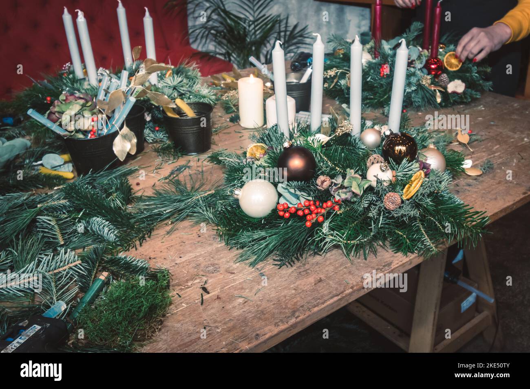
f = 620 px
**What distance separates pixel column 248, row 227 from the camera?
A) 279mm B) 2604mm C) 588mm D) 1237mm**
D

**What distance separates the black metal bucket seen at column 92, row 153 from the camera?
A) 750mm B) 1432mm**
B

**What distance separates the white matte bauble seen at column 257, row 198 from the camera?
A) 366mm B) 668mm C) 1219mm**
C

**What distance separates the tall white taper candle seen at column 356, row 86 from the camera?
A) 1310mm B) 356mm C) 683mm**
A

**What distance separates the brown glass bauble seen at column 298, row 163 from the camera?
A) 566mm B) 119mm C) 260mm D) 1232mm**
D

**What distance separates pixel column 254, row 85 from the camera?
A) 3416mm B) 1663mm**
B

